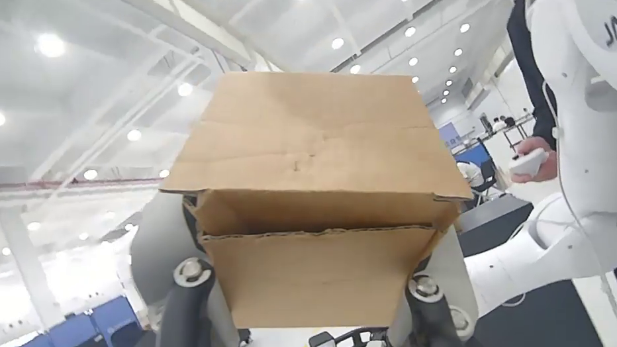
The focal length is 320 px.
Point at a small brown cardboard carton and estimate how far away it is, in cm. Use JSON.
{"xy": [326, 185], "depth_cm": 8.4}
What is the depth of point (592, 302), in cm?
179.9
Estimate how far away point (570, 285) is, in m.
1.028
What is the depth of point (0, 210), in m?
5.025
